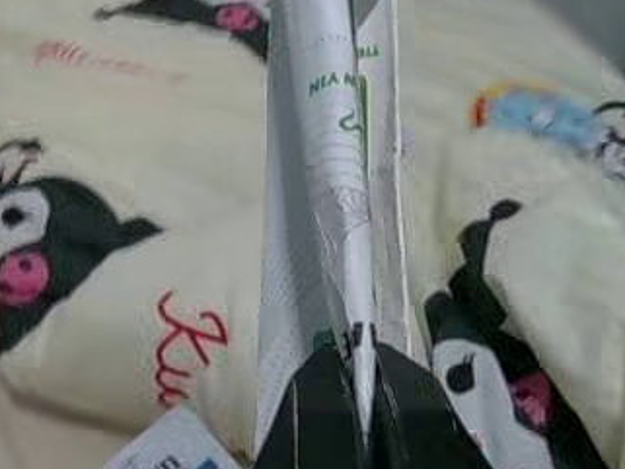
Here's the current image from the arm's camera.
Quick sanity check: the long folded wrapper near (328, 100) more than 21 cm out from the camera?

No

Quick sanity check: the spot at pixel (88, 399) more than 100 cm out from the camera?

No

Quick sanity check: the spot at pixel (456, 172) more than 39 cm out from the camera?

Yes

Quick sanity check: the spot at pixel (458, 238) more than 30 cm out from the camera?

Yes

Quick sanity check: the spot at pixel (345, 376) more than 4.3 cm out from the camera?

Yes

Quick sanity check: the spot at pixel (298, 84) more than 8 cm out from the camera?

Yes

